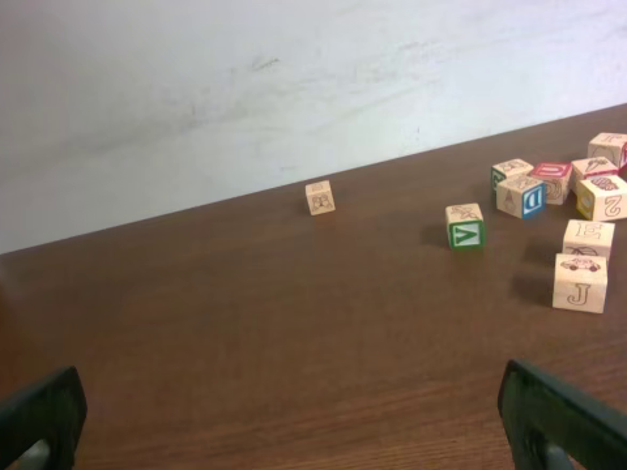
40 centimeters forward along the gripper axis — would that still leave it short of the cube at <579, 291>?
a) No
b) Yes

a

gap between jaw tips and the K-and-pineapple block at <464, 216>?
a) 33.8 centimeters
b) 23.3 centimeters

a

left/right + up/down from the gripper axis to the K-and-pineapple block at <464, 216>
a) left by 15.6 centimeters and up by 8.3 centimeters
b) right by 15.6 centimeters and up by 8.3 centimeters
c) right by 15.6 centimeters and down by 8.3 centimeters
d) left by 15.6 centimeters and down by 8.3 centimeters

c

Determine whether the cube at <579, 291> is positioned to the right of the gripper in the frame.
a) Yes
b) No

a

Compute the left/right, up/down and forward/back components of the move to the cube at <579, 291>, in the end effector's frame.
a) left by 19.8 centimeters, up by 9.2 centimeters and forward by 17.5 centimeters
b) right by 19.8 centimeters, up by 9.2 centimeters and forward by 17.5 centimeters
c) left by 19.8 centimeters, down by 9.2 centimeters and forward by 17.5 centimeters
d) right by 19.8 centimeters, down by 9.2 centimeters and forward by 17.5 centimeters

d

